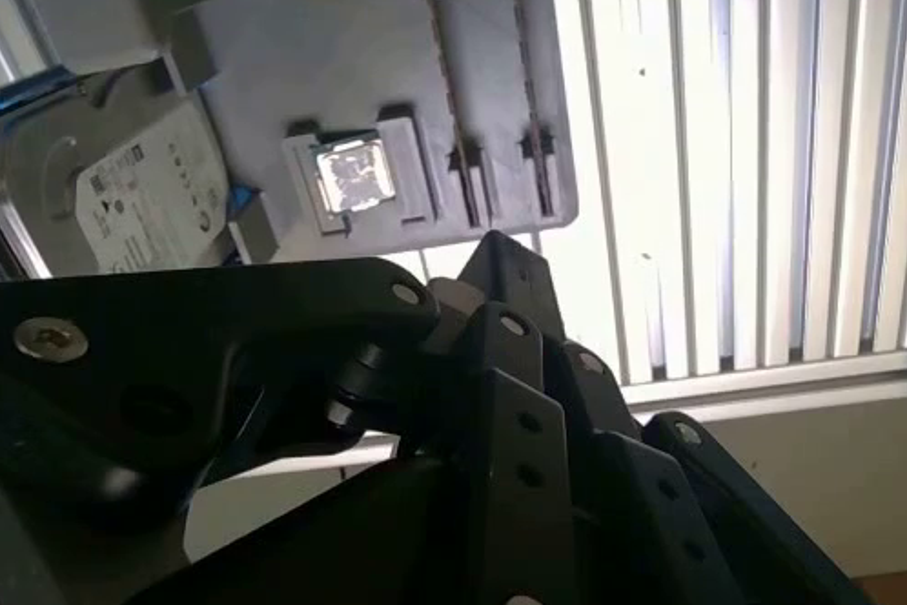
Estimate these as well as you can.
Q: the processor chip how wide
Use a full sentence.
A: A gripper closing on the processor chip needs an opening of about 3.5 centimeters.
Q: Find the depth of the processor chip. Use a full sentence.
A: Looking through the camera, the processor chip is about 35.8 centimeters away.
